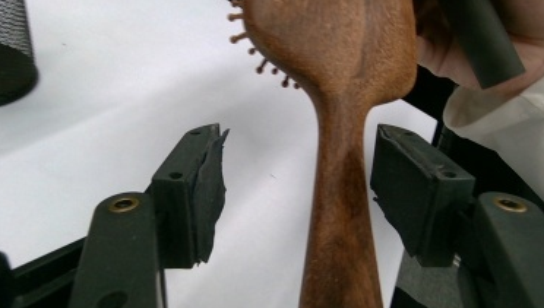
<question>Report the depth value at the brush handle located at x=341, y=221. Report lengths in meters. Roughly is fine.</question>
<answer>Around 0.10 m.</answer>
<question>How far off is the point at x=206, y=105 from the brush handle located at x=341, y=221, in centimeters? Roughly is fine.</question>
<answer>Around 23 cm.</answer>
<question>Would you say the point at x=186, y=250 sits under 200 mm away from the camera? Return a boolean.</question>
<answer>True</answer>
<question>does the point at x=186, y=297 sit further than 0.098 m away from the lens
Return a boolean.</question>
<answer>True</answer>
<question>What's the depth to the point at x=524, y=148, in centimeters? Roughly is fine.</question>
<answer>Around 24 cm.</answer>
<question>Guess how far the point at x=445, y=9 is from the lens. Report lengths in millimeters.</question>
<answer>Around 200 mm.</answer>
